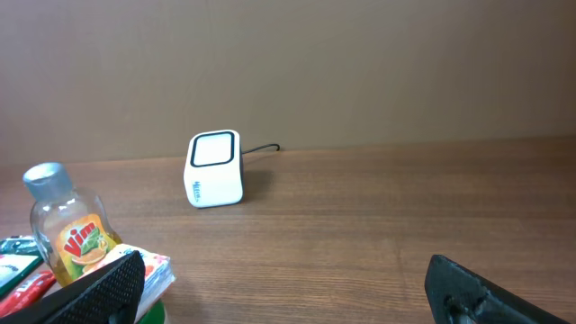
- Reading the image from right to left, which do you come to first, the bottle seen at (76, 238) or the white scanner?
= the white scanner
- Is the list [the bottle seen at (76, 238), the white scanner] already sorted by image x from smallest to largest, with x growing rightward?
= yes
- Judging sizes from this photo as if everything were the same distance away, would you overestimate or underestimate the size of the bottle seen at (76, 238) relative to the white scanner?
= overestimate
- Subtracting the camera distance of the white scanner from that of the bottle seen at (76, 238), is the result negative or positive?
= negative
